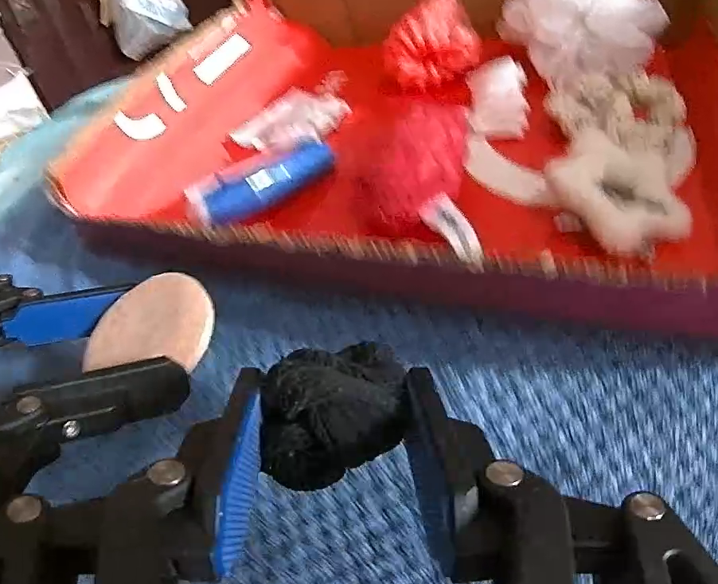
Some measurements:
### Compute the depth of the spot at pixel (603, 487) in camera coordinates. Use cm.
12.0 centimetres.

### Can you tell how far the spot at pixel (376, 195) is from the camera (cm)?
19.1 centimetres.

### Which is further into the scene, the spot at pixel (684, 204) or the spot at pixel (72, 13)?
The spot at pixel (72, 13).

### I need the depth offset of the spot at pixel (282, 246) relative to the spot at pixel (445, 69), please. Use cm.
-10.1 centimetres.

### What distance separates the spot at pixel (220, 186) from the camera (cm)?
21.8 centimetres.

